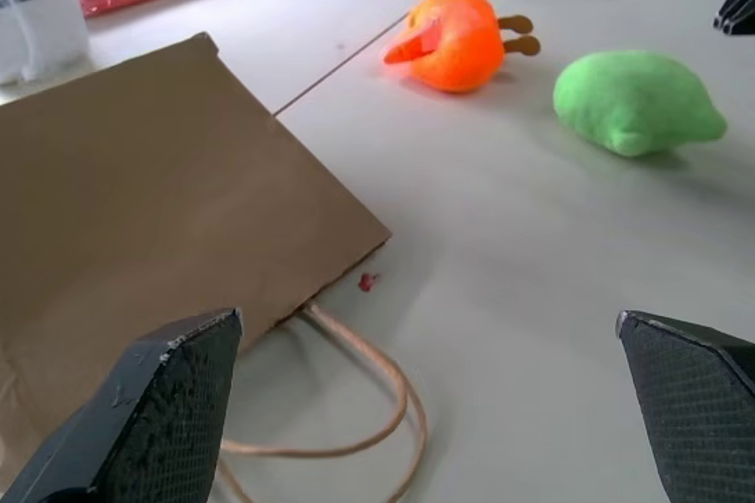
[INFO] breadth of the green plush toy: 97 mm
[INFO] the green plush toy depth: 335 mm
